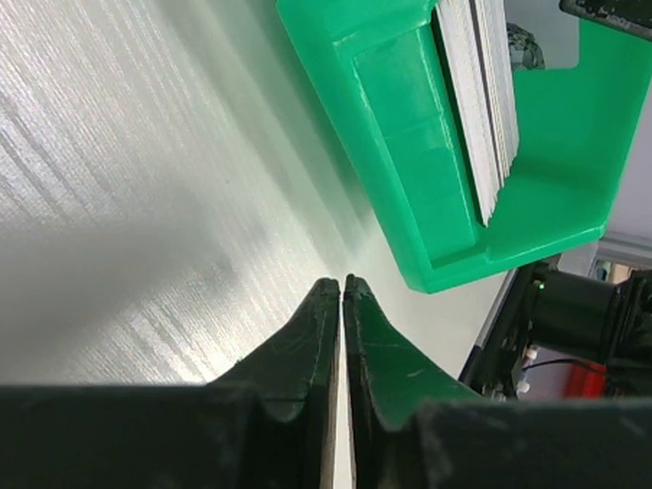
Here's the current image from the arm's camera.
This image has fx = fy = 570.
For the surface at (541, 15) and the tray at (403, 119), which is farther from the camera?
Farther: the surface at (541, 15)

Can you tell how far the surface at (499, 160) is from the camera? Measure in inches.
Roughly 7.1 in from the viewpoint.

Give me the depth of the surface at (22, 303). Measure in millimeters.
Roughly 105 mm.

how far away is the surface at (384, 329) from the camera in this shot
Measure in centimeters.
About 10.4 cm from the camera.

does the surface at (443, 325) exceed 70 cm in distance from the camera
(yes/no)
No.

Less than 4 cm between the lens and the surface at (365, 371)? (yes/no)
No.

